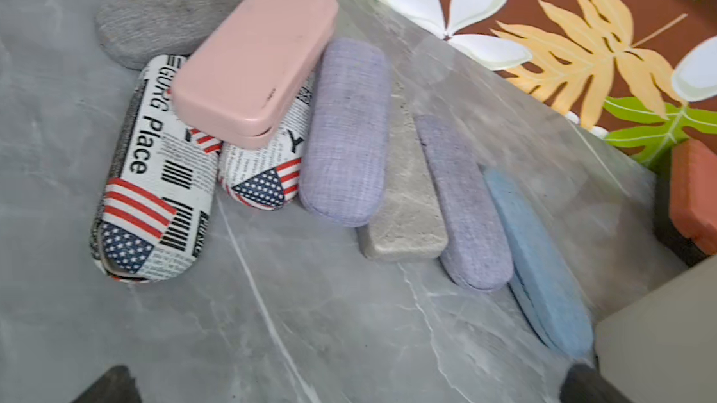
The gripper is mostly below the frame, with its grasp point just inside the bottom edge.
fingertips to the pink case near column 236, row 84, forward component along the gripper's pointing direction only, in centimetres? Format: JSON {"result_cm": 20.8}
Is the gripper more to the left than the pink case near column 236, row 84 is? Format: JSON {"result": false}
